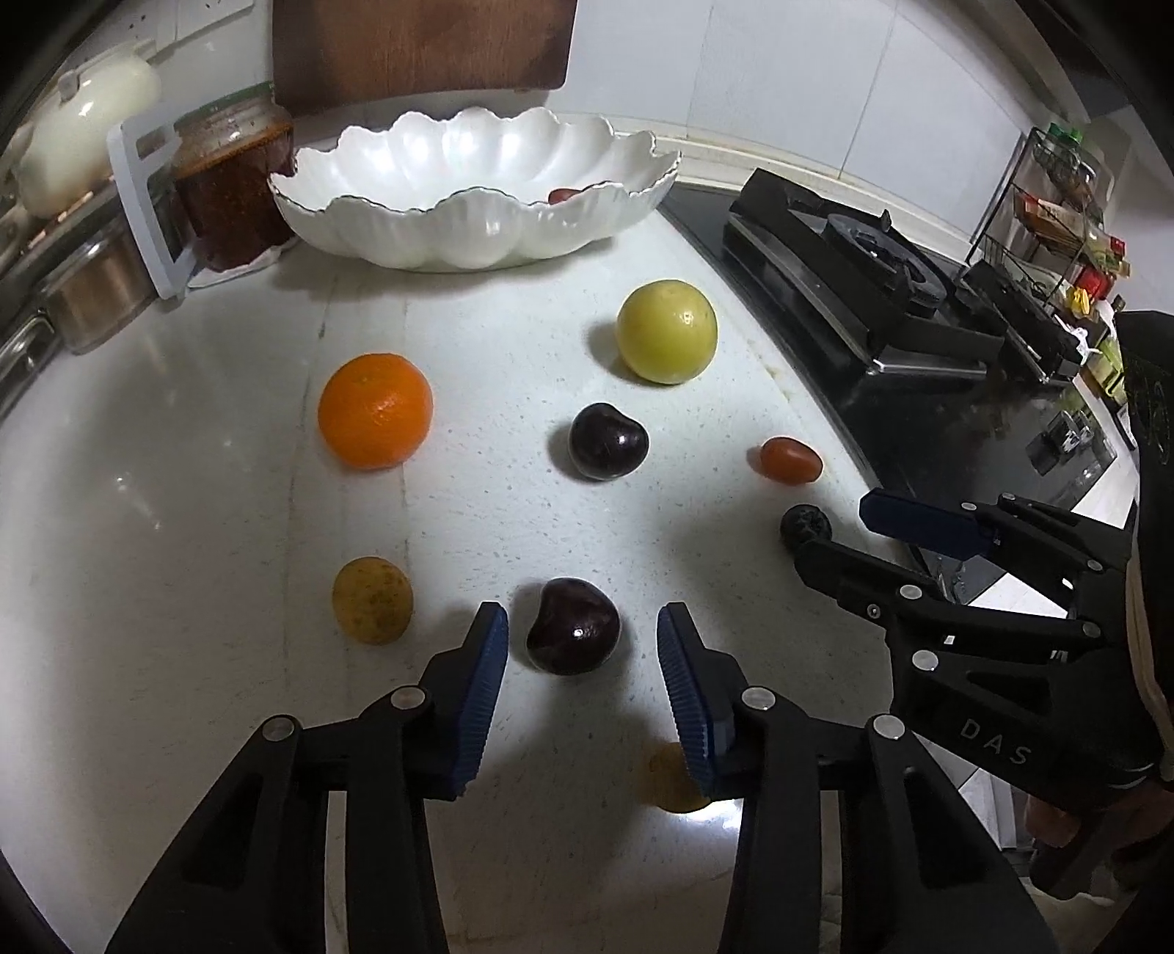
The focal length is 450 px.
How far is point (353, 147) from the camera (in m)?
0.251
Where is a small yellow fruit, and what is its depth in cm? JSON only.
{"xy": [372, 599], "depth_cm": 11.7}
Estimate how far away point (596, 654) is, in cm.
12.4
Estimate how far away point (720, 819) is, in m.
0.112
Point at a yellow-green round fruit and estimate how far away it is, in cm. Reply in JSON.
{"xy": [666, 332], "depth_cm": 17.8}
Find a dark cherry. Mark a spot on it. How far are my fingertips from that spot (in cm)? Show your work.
Where the fingertips would meet: pixel (581, 616), depth ≈ 13.1 cm
Dark cherry: pixel (574, 624), depth ≈ 12.1 cm
Forward = object depth − fingertip depth = 12.1 − 13.1 = -1.0 cm
Right of the fingertips ≈ -0.2 cm
Down from the fingertips ≈ 0.0 cm
Distance = √(forward² + right² + down²) = √((-1.0)² + (-0.2)² + 0.0²) = 1.0 cm
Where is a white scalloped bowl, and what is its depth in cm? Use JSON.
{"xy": [478, 219], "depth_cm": 17.6}
